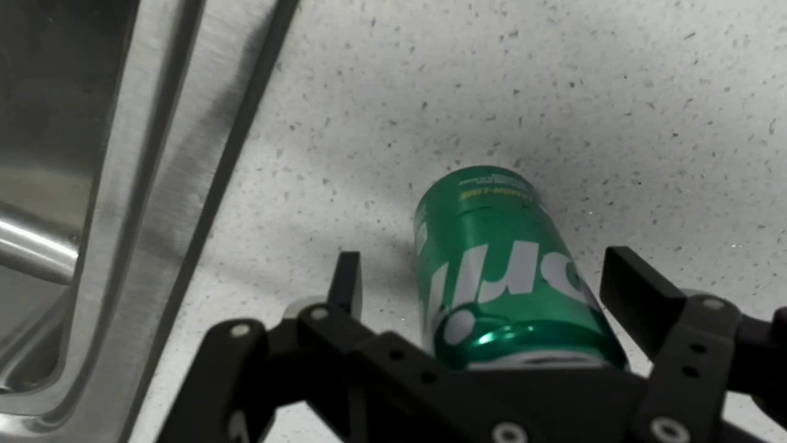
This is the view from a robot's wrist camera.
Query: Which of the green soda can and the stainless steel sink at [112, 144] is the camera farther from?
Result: the stainless steel sink
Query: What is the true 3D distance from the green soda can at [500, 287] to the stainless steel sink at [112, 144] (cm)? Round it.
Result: ~17 centimetres
